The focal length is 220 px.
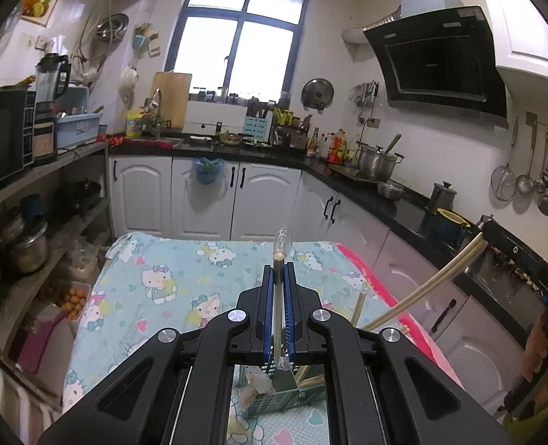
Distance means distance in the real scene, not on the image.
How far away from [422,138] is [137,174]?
173.1 cm

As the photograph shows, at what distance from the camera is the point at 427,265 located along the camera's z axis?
555mm

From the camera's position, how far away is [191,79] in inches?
55.34

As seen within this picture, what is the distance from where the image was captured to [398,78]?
1026mm

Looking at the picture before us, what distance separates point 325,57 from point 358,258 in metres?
1.82

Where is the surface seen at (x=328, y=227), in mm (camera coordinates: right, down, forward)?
(280, 27, 1123)

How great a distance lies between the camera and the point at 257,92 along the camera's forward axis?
5.511 feet

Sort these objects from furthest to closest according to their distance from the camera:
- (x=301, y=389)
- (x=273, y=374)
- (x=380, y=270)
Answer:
(x=380, y=270)
(x=273, y=374)
(x=301, y=389)

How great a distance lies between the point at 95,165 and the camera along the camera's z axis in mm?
988

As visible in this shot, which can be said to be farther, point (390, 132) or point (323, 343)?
point (390, 132)

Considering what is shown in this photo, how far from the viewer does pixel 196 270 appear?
537 millimetres

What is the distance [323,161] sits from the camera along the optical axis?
160.6 centimetres

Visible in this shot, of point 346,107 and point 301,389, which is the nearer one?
point 301,389

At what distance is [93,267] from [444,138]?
1985 mm

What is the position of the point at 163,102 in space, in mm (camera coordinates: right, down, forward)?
(-848, -923, 1386)

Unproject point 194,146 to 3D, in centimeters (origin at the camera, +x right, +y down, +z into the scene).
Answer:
(-49.7, -47.6, 128.1)

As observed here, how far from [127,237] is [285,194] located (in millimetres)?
1054

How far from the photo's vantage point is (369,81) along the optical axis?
4.846 ft

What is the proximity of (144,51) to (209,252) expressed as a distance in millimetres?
1745

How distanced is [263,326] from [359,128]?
6.231 feet

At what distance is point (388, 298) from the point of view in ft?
1.83

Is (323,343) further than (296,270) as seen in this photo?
No

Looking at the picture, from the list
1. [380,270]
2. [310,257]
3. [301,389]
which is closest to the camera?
[301,389]
